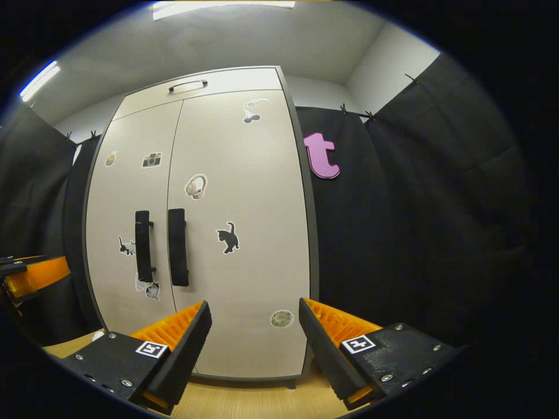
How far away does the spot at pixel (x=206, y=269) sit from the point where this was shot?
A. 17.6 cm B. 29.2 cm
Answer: B
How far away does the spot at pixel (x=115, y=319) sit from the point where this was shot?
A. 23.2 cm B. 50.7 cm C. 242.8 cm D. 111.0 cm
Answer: A
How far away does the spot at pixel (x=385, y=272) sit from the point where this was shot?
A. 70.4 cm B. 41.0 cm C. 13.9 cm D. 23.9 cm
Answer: A
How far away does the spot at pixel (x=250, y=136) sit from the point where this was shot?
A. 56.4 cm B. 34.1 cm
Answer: B
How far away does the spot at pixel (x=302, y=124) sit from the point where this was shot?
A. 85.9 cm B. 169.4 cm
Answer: A
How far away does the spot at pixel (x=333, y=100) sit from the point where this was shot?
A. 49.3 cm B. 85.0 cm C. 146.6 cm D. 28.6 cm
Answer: C
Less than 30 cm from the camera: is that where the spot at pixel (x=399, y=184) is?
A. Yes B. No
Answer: B
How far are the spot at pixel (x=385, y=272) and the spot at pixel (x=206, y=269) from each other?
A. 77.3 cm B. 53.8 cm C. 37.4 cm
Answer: A
